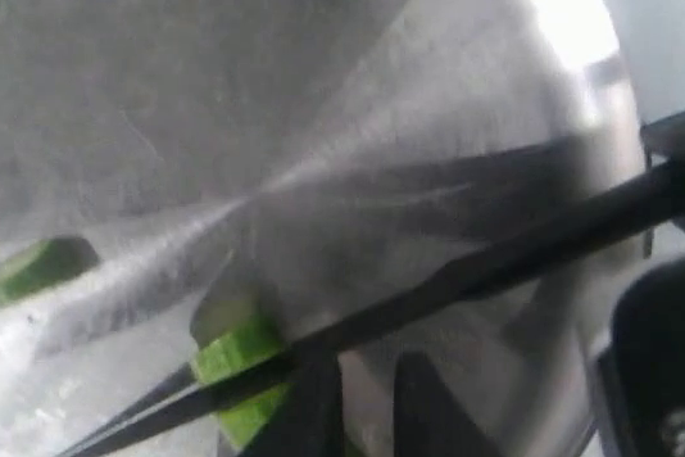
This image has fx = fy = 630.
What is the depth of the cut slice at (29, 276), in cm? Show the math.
Physical span ~ 1.1 cm
Endpoints: (19, 252), (36, 293)
Apparent span = sqrt((36 - 19)**2 + (293 - 252)**2) = 44 px
Distance = focal length * physical span / apparent span = 630 * 1.1 / 44 = 15.8 cm
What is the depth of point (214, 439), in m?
0.175
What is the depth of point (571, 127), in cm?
21.5
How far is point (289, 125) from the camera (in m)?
0.183
